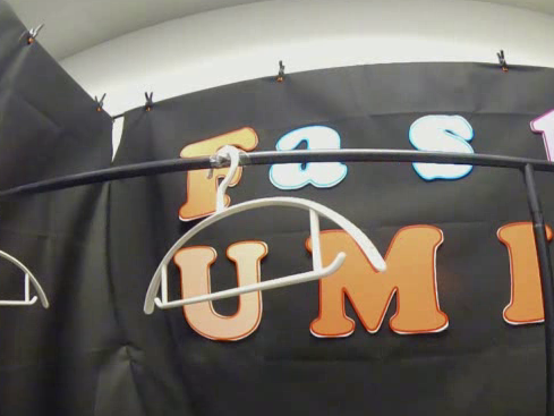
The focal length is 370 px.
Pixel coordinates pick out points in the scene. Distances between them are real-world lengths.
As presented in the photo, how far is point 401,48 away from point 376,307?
1289 millimetres

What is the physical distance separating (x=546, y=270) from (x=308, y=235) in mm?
729

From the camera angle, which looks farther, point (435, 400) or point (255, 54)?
point (255, 54)

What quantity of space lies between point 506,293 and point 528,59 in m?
1.27

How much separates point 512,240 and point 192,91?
57.30 inches

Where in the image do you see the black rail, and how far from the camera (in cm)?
(375, 155), 47.7 cm

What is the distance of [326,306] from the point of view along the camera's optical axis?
0.96 m

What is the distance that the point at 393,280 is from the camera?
93.5cm

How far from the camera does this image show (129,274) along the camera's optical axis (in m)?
1.16

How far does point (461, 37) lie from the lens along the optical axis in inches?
55.31

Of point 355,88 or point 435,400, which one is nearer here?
point 435,400

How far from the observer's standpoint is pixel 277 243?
1078mm

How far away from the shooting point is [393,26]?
154.6cm

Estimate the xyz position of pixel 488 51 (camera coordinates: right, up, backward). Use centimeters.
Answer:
(88.4, 88.2, -131.9)

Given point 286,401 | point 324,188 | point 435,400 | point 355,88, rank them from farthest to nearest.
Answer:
point 355,88, point 324,188, point 286,401, point 435,400

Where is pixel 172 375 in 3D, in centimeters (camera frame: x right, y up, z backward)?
(-38.0, -59.7, -105.2)

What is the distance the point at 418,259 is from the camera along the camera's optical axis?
3.085 feet

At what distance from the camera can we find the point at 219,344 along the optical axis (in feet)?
3.40
